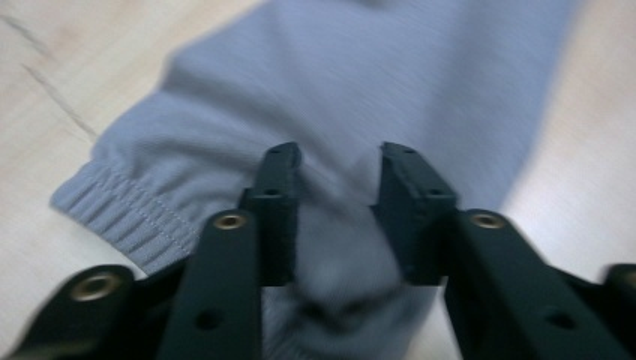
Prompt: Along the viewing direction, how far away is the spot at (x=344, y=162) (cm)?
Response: 12.1 centimetres

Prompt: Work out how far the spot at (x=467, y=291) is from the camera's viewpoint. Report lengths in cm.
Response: 6.8 centimetres

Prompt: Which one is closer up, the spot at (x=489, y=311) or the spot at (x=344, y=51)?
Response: The spot at (x=489, y=311)

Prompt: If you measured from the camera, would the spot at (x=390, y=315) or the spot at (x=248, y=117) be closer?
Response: The spot at (x=390, y=315)

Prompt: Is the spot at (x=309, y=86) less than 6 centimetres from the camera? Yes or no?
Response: No

